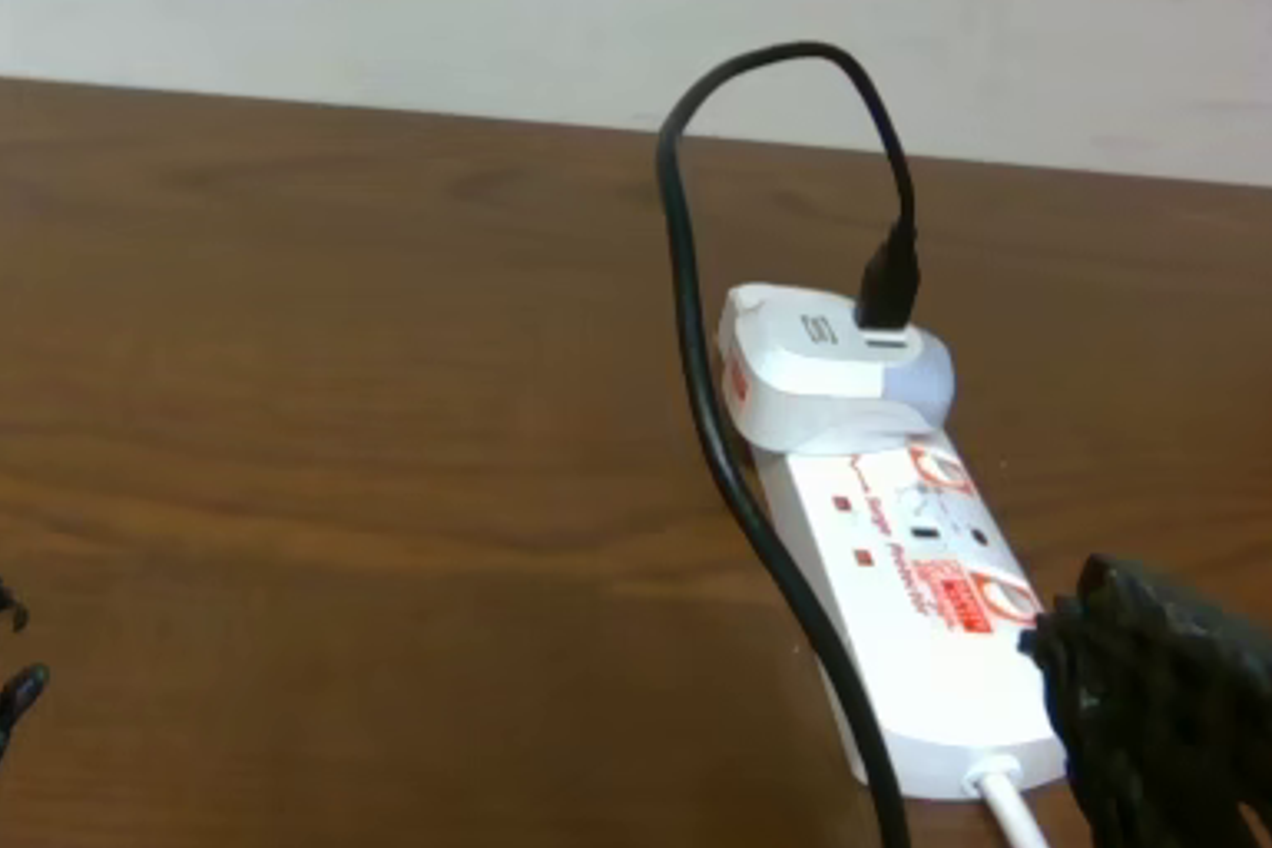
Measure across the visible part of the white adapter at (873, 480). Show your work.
Physical size ~ 16.2 cm
Endpoints: (803, 289), (994, 808)
Apparent size = sqrt((994 - 803)**2 + (808 - 289)**2) = 553 px
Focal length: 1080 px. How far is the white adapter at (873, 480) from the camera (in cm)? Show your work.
Depth = focal length * physical size / apparent size = 1080 * 16.2 / 553 = 31.6 cm
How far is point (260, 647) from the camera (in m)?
0.29
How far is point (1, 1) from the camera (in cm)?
59.1
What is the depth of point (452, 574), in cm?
32.2
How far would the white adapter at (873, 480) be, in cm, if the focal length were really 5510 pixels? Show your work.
Depth = focal length * physical size / apparent size = 5510 * 16.2 / 553 = 161.4 cm
